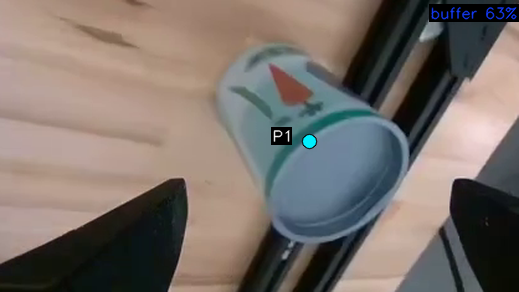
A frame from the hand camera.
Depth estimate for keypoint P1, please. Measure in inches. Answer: 5.8
